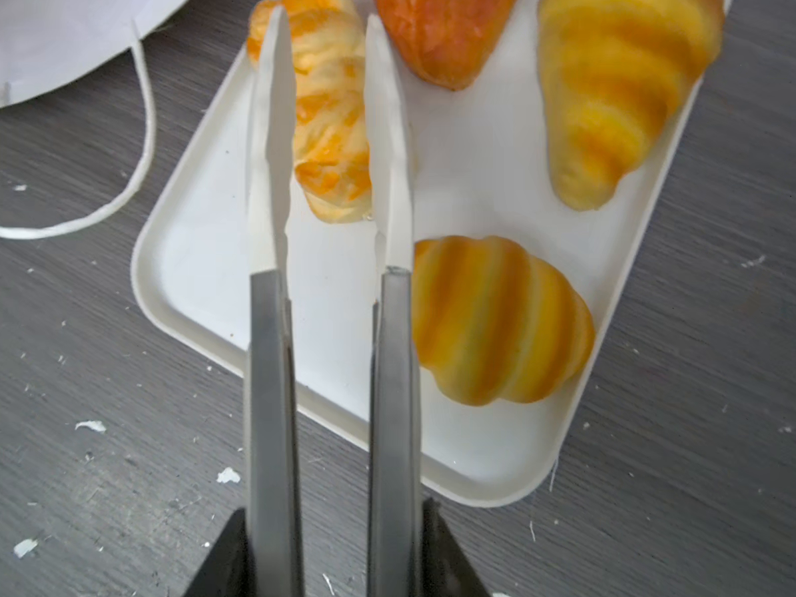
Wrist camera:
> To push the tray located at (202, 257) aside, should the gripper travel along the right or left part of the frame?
Left
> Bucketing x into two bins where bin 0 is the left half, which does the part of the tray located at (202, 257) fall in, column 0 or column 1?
Column 0
